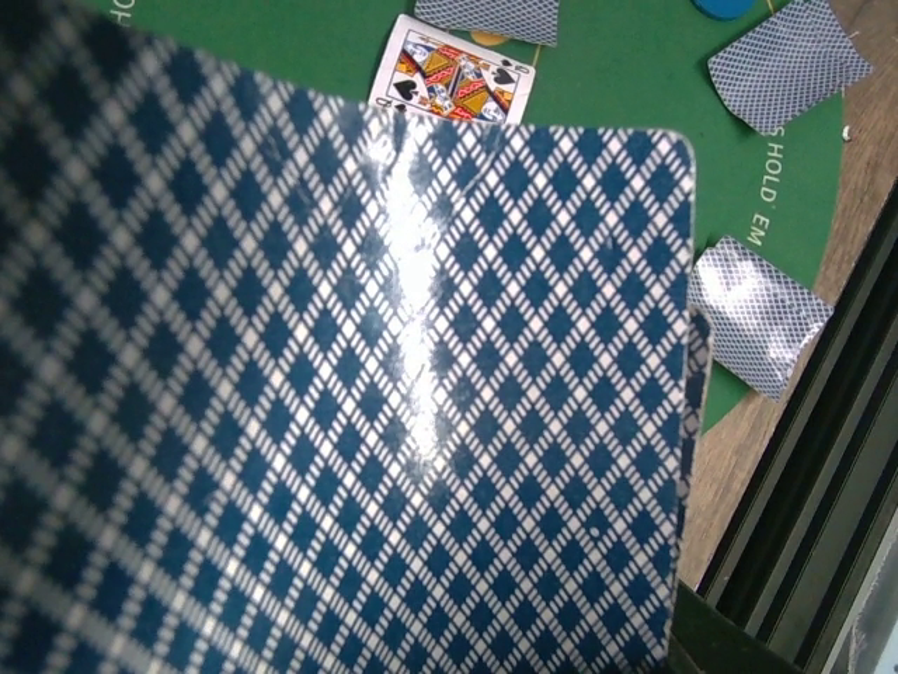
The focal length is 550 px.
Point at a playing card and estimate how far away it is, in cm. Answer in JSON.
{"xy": [431, 73], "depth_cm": 30.9}
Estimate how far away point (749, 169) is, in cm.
34.2
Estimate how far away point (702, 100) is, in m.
0.34
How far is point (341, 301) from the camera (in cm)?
5.2
